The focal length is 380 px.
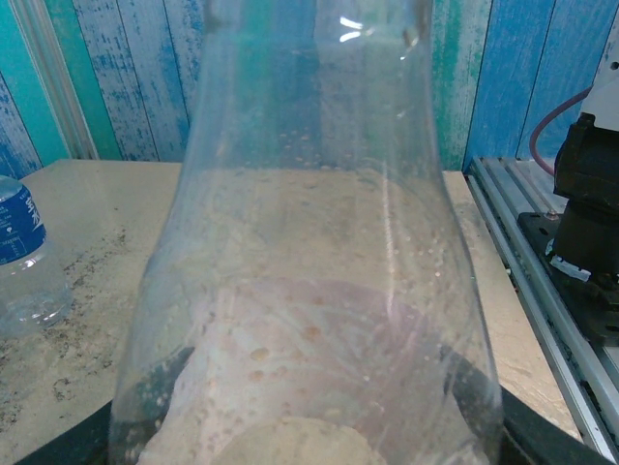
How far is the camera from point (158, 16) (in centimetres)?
60.0

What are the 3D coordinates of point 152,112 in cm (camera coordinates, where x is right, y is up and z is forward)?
(-29.1, 22.0, 68.8)

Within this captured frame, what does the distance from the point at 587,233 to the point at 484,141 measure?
0.331 meters

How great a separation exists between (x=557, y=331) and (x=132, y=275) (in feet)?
1.327

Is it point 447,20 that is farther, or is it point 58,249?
point 447,20

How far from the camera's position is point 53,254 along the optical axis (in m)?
0.331

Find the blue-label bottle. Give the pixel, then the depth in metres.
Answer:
(23, 252), 0.293 metres

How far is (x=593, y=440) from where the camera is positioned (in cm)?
24.0

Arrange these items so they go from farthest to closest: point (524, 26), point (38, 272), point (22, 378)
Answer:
1. point (524, 26)
2. point (38, 272)
3. point (22, 378)

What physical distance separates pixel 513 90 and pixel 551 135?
3.91 inches

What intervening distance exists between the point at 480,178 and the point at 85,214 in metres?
0.573

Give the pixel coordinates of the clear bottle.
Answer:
(309, 243)

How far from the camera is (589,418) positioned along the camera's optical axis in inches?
9.89

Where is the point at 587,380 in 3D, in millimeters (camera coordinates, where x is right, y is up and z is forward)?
(205, -109, 276)

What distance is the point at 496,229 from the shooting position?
46.8 cm

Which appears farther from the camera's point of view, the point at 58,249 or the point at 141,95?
the point at 141,95

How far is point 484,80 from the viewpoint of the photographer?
22.51 inches

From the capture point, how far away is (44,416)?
255 mm

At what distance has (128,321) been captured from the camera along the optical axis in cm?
33.2
